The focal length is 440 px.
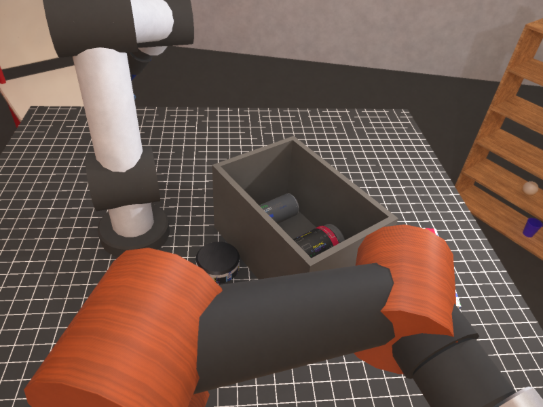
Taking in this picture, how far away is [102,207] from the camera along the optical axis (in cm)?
80.7

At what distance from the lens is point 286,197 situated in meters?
0.97

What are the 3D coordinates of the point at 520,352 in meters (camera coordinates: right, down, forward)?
(0.441, 0.264, 0.787)

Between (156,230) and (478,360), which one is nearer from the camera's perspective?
(478,360)

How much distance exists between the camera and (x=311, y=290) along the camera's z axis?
15.38 inches

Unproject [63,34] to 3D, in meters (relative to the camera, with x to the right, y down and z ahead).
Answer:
(-0.297, -0.241, 0.633)

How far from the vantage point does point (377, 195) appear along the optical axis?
1.09 m

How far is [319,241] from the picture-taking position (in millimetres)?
853

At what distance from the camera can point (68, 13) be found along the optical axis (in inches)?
24.56

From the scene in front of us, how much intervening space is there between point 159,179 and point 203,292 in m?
0.78

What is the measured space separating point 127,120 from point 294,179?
0.39 metres

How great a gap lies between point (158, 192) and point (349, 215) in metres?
0.37

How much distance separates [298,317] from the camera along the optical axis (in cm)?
37.0

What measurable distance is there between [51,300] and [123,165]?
28.3 centimetres

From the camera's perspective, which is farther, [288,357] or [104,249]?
[104,249]

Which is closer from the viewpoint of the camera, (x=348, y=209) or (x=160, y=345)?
(x=160, y=345)

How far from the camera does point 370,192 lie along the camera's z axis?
1.09m

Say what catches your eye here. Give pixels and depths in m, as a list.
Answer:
- can (219,261): 0.854 m
